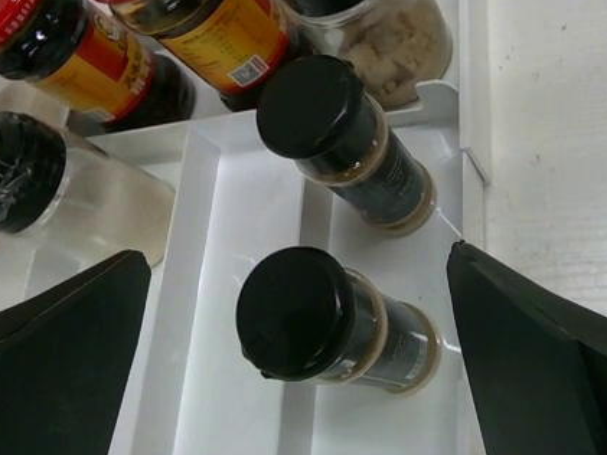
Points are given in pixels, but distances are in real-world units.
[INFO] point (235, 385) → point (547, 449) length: 225 mm.
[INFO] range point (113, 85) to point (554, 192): 243 mm.
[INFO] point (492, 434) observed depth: 119 mm.
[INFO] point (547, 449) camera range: 91 mm.
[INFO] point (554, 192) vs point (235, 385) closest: Point (554, 192).
